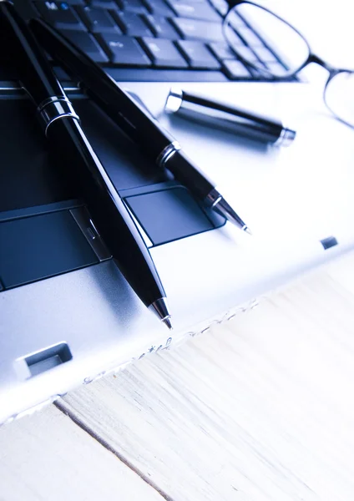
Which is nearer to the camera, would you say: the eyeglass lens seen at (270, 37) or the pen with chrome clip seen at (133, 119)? pen with chrome clip
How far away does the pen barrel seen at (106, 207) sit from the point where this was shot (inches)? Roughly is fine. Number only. 9
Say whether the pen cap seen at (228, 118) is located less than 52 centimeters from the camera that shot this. Yes.
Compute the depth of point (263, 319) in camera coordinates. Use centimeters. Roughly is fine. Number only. 28
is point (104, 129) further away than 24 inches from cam No.
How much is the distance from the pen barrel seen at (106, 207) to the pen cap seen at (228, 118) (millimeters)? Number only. 81
